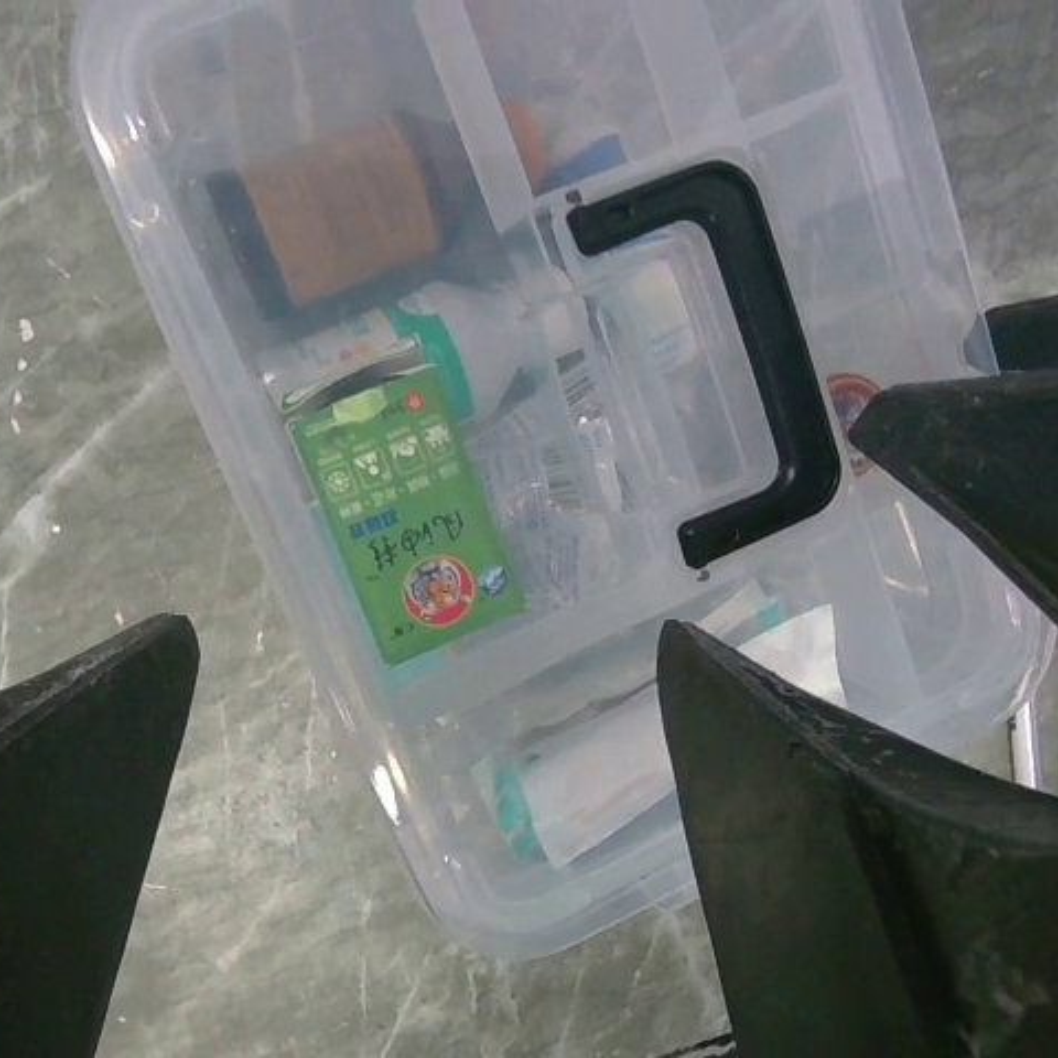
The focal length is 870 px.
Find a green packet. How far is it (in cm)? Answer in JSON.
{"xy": [389, 468], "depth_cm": 17.6}
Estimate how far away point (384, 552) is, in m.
0.178
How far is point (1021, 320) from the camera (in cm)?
20.4
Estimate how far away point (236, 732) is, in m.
0.303
